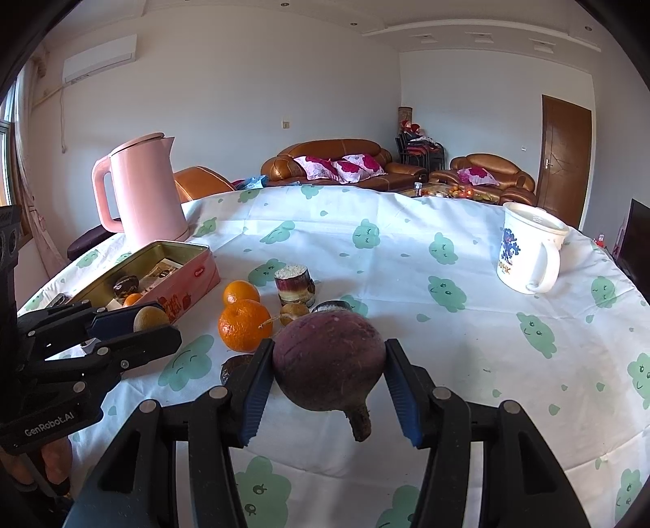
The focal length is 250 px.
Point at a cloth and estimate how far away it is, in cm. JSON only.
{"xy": [378, 252], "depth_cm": 34.7}
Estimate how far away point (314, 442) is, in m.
0.134
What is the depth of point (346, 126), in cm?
311.1
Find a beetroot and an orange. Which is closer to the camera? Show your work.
Beetroot: at (328, 356), depth ≈ 9.2 cm
Orange: at (240, 319), depth ≈ 18.9 cm
Compare the depths: 9.2 < 18.9
Answer: beetroot
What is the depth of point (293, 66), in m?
2.215
